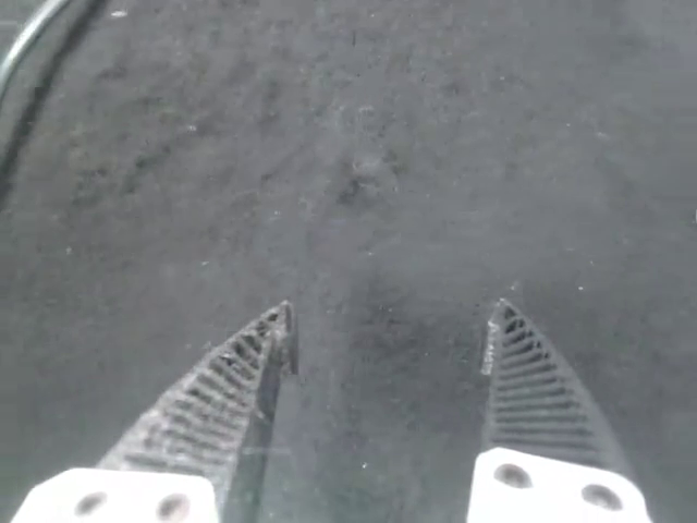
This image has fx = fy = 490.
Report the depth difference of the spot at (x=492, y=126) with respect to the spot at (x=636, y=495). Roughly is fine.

8 cm

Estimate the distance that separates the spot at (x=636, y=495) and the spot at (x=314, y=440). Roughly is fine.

9 cm

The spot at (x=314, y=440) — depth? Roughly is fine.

15 cm

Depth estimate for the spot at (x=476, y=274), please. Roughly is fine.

15 cm

